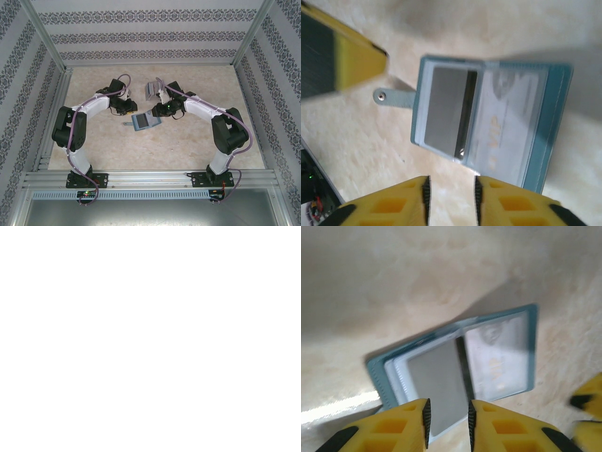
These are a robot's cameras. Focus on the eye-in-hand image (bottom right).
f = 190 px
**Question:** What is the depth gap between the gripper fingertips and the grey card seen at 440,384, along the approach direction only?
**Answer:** 5.7 cm

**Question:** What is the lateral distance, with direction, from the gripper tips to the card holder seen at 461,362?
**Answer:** right 1.0 cm

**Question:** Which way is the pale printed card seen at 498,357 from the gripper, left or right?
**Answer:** right

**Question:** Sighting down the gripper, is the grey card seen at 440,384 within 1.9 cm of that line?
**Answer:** no

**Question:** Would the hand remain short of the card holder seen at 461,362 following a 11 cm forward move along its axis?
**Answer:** no

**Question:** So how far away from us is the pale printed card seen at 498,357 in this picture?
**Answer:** 18.1 cm

